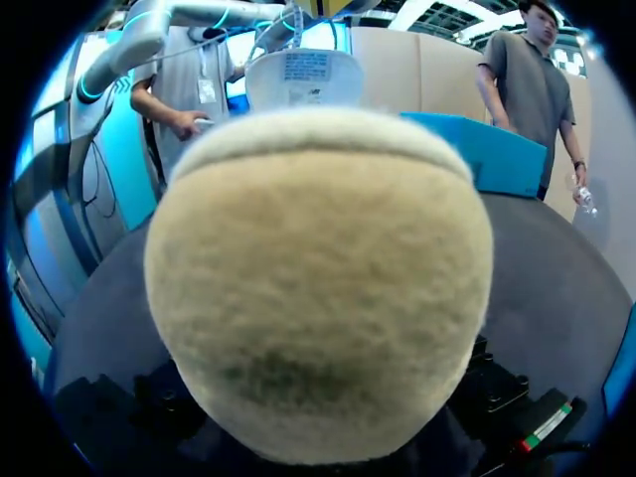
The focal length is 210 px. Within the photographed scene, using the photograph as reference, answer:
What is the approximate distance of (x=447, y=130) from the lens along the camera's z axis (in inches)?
12.67

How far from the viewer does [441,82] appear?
1.34 meters

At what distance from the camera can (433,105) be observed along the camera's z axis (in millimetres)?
1502

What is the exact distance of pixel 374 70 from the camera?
136.5 cm

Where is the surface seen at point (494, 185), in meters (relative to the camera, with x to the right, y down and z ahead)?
(0.339, -0.123, 0.328)

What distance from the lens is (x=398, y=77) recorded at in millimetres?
1379

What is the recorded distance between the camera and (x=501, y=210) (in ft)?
0.89

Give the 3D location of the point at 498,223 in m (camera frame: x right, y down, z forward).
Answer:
(0.244, -0.031, 0.236)

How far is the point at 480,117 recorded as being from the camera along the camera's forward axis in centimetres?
147.3

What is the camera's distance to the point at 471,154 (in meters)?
0.30

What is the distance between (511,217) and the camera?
0.25 m
